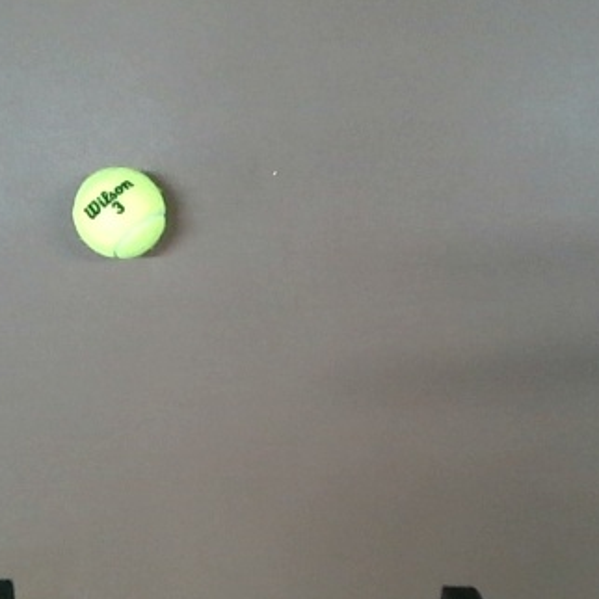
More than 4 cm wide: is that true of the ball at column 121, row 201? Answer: Yes
